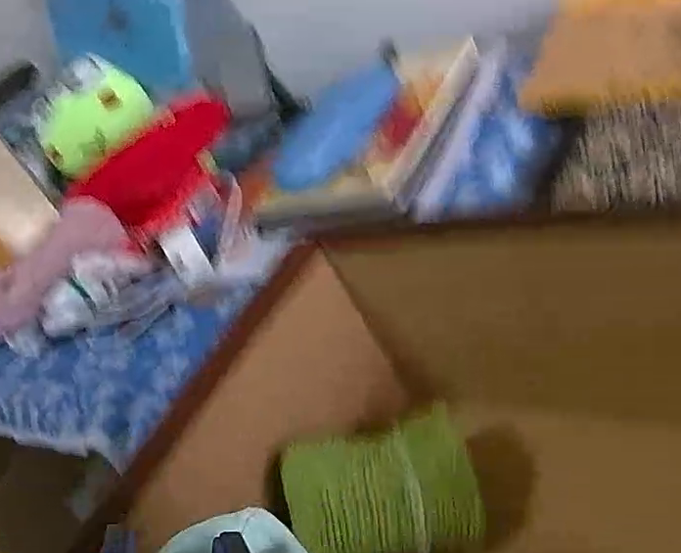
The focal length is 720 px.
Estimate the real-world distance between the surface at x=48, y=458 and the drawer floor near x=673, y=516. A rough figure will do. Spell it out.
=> one hundred six centimetres
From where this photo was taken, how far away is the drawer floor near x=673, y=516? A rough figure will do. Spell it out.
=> twenty-four centimetres
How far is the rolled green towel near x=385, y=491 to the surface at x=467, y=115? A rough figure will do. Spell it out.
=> thirty-nine centimetres
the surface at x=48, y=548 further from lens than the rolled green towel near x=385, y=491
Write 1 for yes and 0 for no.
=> 1
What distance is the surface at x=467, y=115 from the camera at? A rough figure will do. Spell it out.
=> fifty-eight centimetres
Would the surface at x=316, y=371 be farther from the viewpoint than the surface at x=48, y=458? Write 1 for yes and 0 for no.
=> 0
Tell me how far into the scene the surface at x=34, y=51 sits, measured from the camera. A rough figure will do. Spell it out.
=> one hundred five centimetres
